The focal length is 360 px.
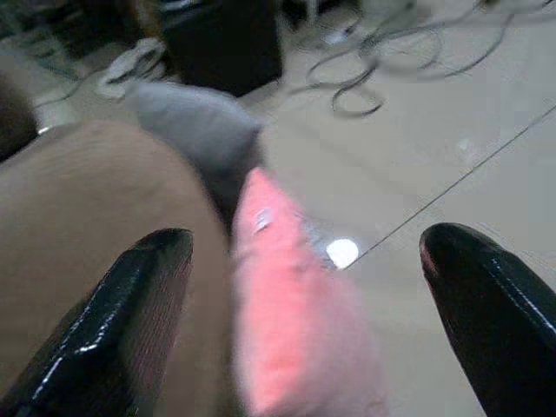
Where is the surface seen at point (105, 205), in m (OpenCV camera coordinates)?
(-0.190, -0.002, 0.385)

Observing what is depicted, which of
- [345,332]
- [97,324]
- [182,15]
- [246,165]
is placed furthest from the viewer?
[182,15]

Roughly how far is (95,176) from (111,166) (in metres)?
0.024

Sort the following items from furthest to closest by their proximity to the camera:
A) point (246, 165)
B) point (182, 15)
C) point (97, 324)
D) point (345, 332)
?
point (182, 15) → point (246, 165) → point (345, 332) → point (97, 324)

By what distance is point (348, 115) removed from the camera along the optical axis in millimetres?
1079

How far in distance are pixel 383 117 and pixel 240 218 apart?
78.5 cm

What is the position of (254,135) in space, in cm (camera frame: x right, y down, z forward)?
(-3.7, -10.2, 50.4)

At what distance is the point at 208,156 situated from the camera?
53.9cm

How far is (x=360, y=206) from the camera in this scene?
847mm

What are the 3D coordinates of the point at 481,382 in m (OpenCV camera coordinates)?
(0.044, 0.038, 0.077)

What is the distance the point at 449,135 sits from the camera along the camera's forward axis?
3.105 ft

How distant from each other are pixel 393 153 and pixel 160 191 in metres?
0.700

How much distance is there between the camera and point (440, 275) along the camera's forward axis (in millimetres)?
93

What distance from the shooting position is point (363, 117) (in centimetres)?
105.8

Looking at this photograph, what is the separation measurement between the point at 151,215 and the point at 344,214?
1.797 feet

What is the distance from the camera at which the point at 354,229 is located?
810 mm

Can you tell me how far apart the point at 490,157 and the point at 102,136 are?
86.0 centimetres

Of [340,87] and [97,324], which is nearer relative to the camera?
[97,324]

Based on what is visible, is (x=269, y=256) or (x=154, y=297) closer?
(x=154, y=297)

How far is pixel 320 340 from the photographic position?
285mm

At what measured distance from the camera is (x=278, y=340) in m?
0.271

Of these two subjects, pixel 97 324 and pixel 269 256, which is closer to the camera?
pixel 97 324

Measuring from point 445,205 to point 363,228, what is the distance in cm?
19.6
